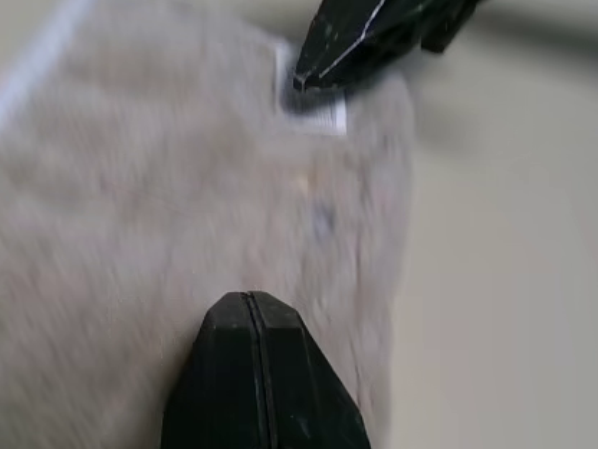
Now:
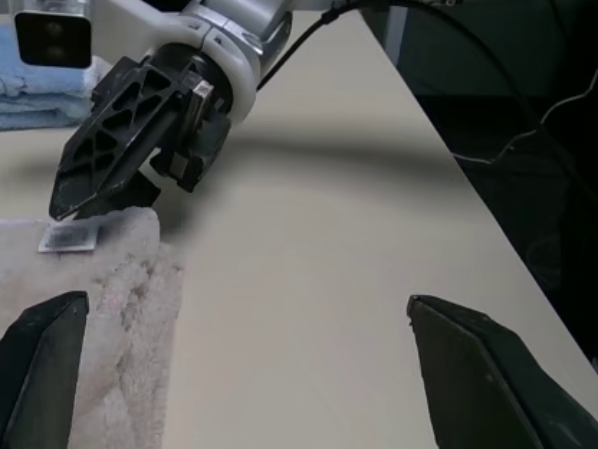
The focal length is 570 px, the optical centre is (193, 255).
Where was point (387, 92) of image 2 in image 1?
out of view
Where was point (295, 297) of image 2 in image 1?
[549, 200]
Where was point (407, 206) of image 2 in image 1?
out of view
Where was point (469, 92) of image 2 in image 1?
out of view
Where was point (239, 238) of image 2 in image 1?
[472, 103]
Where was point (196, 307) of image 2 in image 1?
[416, 183]
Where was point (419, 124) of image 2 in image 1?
out of view
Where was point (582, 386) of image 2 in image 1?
out of view
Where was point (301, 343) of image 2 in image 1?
[559, 264]
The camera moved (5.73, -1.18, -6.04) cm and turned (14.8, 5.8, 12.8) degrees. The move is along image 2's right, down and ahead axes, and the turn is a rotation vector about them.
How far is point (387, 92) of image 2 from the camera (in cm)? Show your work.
Match in image 1: out of view, so can't triangulate
Depth by eye ≈ 49.2 cm
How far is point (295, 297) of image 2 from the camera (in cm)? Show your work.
Match in image 1: (549, 200)
Lens distortion: small
Corrected for the turn = (549, 200) rotated by (-14.8, -5.8, -12.8) degrees = (468, 279)
Parallax in x = 468 − 295 = 173 px
Pixels from centre = 468 − 193 = 275 px
Depth = (focal length × move right − pixels from centre × move ahead) ÷ parallax = (570 × 5.73 − 275 × (-6.04)) ÷ 173 = (3266.1 − (-1661)) ÷ 173 = 4927.1 ÷ 173 = 28.5 cm
